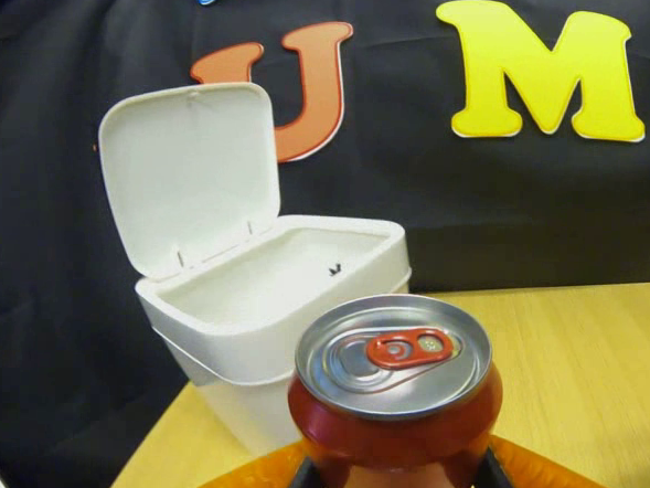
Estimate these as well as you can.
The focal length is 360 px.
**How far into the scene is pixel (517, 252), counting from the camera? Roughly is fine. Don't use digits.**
fifty-seven centimetres

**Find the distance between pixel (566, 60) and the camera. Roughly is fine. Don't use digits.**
forty-one centimetres

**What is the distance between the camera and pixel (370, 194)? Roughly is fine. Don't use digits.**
sixty centimetres

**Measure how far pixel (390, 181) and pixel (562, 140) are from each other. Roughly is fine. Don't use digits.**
thirty centimetres

